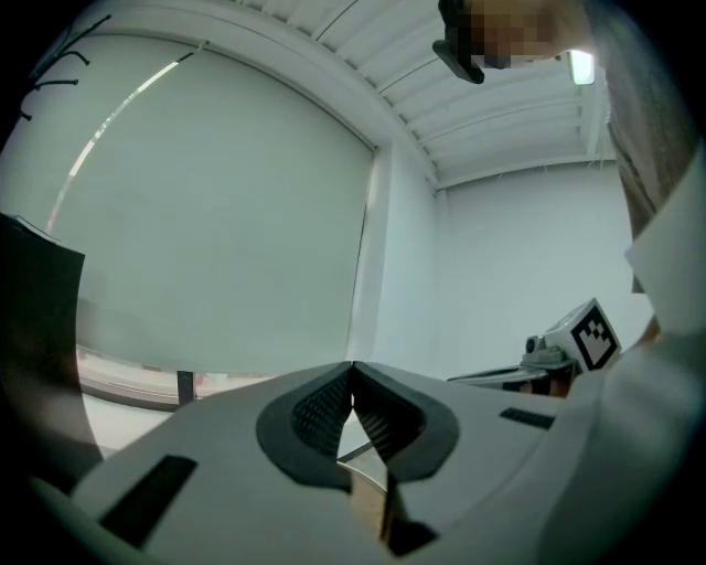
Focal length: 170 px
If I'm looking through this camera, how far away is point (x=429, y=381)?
Point (x=429, y=381) sits about 7.6 centimeters away.
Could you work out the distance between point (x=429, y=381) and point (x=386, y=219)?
About 113.7 centimeters.
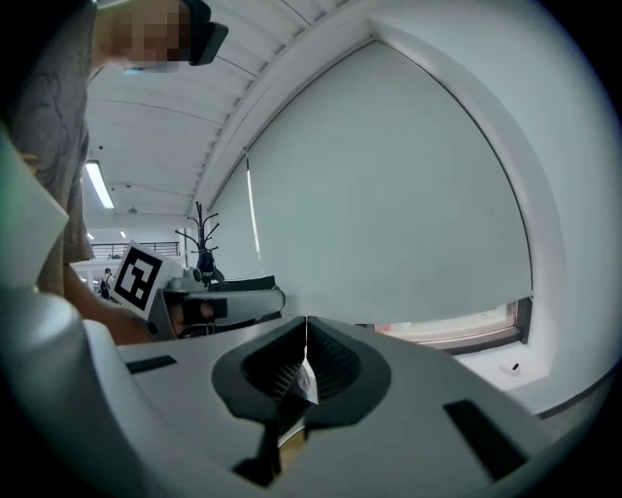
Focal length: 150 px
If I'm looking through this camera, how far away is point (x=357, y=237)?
Point (x=357, y=237) sits about 74.2 centimeters away.
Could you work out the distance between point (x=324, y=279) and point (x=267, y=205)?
About 79.7 centimeters.
